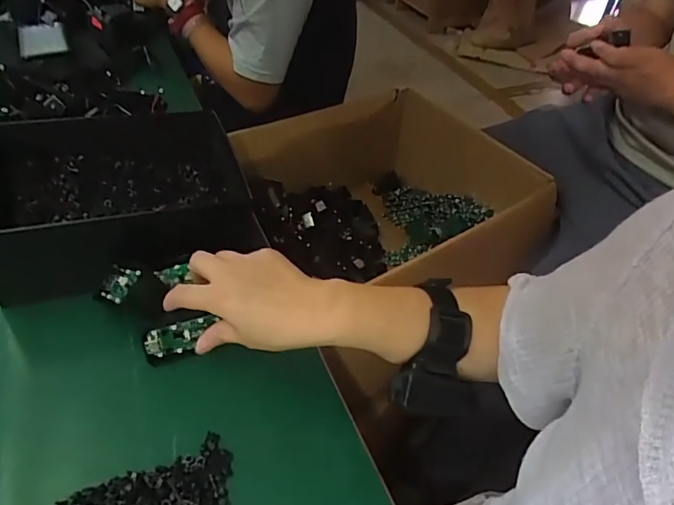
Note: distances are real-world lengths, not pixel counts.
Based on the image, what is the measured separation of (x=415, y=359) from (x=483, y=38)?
2.243m

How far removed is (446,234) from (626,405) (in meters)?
0.743

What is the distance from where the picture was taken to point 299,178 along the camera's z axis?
3.330ft

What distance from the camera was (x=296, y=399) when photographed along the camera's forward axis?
0.418 meters

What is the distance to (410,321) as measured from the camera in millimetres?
365

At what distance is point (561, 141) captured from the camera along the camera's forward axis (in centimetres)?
89.5

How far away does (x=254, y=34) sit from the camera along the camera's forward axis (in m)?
0.756

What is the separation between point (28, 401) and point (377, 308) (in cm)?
28.0

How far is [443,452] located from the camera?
0.955 metres

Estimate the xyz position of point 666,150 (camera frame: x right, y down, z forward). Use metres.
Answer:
(0.480, -0.149, 0.701)

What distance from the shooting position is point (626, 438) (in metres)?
0.184

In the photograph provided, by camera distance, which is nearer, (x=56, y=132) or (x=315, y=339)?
(x=315, y=339)

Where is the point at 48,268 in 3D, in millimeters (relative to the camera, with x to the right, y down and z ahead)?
(-265, 14, 455)

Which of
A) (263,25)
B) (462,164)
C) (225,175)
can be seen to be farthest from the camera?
(462,164)

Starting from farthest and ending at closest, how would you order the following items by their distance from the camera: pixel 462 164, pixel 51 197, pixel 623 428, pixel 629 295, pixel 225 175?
pixel 462 164, pixel 225 175, pixel 51 197, pixel 629 295, pixel 623 428

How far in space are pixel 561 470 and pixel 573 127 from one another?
0.823 meters

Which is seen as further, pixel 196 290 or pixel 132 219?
pixel 132 219

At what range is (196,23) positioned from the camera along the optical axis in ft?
2.609

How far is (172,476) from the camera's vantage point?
1.131 ft

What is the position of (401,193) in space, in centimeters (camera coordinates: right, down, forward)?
(14.2, -13.0, 107.6)

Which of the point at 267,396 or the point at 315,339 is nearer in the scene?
the point at 315,339

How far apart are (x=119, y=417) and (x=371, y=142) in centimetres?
77.3
